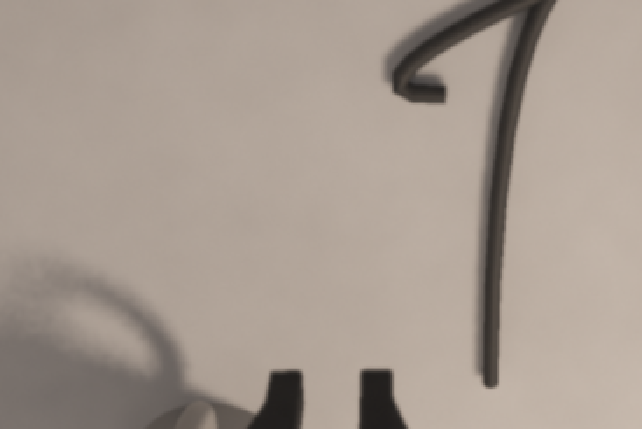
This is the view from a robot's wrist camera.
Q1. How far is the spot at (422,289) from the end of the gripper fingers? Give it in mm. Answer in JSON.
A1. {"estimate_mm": 153}

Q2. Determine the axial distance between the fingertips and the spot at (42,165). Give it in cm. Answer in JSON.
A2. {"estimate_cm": 13.5}

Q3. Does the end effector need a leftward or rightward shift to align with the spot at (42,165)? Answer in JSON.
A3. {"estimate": "left"}

